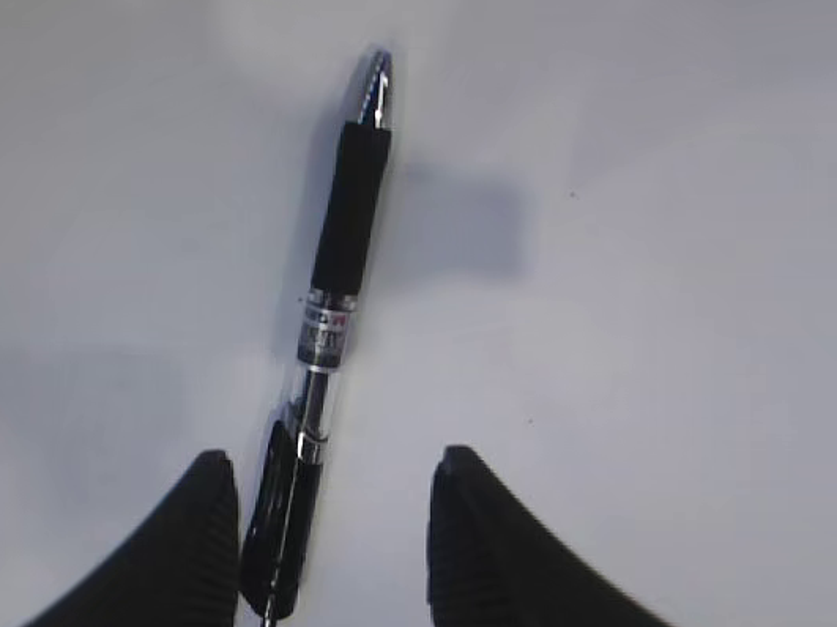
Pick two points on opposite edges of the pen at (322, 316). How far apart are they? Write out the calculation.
Actual size ≈ 14.2 cm
Edges: (261, 617), (377, 50)
Size in pixels = √((377 - 261)² + (617 - 50)²) = 579 px
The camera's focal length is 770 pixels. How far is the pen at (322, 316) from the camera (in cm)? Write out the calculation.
Distance from the camera = focal length · actual size / size in pixels = 770 · 14.2 / 579 = 18.9 cm
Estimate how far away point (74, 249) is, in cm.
18.8
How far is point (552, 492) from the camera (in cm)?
19.5
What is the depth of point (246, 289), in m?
0.19
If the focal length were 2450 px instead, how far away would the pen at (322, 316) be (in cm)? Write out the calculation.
Distance from the camera = focal length · actual size / size in pixels = 2450 · 14.2 / 579 = 60.1 cm
